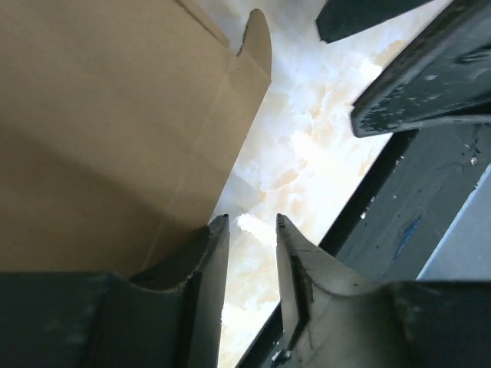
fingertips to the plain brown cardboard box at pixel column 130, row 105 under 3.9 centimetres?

No.

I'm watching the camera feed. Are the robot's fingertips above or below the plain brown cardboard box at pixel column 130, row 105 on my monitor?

Below.

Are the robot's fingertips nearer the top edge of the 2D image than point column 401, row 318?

Yes.

